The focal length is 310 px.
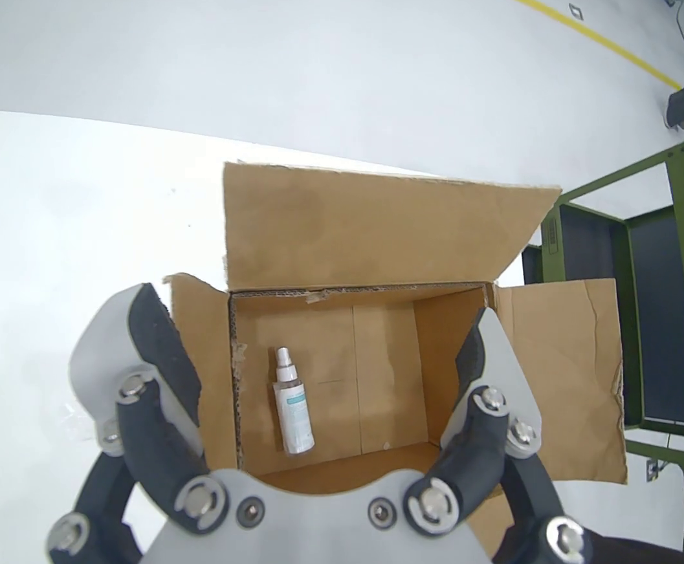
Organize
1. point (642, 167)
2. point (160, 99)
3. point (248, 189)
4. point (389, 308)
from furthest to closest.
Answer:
point (160, 99) > point (642, 167) > point (389, 308) > point (248, 189)

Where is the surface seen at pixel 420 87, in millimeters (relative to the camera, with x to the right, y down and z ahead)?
(361, -889, 1446)

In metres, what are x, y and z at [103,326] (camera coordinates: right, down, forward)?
(-0.066, 0.012, 0.079)

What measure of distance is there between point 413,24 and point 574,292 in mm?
1704

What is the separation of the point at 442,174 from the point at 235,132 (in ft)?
2.894

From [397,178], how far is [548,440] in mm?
341

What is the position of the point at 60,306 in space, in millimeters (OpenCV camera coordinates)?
(-346, 30, 342)

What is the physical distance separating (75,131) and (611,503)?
246.8 centimetres

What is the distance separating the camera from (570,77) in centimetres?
193.3

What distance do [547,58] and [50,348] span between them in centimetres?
263.6

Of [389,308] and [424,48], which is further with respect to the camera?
[424,48]

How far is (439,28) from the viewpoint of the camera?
5.148ft

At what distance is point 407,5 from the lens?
151.6 cm

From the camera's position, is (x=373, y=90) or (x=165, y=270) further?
(x=373, y=90)

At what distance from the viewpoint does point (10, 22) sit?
0.849m

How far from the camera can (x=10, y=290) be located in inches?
12.76

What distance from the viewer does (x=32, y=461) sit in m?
0.305

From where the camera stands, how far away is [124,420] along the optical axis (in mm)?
65

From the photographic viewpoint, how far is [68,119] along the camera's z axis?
37.7cm

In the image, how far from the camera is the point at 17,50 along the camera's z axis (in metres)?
0.849

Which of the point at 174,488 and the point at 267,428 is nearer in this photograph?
the point at 174,488

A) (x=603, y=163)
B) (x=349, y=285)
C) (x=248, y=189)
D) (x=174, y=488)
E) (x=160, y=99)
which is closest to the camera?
(x=174, y=488)

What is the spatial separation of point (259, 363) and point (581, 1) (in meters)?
3.411
